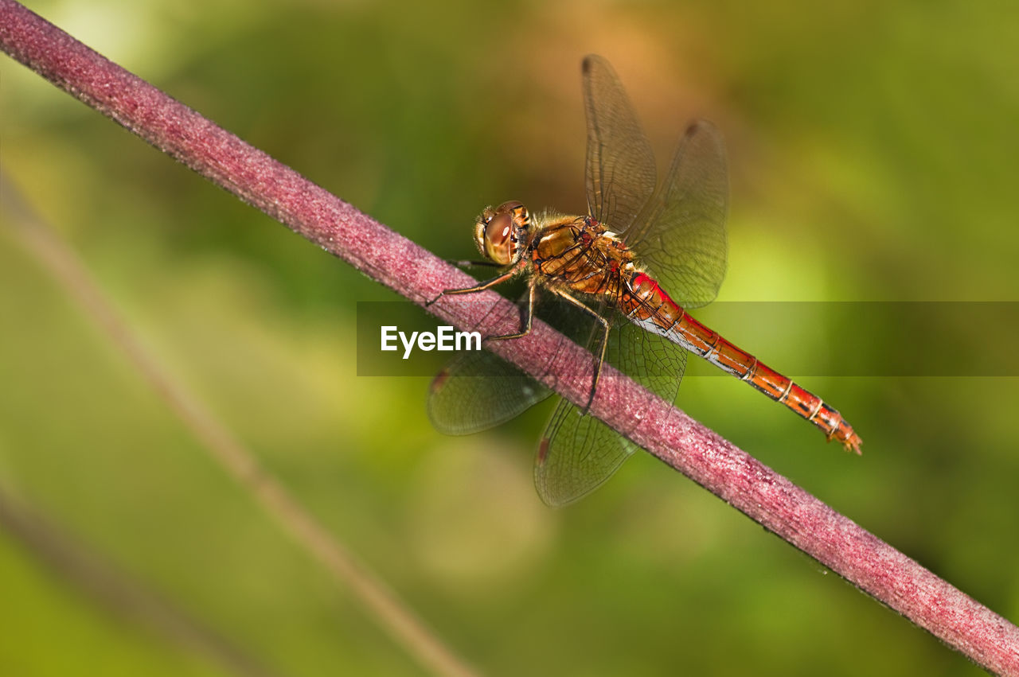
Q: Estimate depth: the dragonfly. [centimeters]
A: 8.9 cm.
